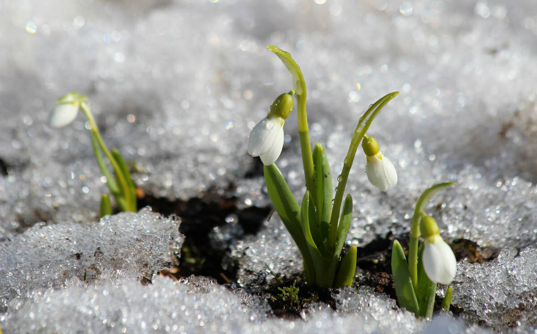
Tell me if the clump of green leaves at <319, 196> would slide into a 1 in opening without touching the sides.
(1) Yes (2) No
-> 2
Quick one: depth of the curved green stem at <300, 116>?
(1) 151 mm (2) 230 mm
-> 2
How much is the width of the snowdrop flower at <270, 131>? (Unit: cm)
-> 1.1 cm
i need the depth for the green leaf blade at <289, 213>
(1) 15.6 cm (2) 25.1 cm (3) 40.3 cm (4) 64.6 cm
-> 2
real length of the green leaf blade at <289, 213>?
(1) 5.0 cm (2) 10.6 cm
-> 1
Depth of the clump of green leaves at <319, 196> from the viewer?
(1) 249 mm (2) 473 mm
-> 1
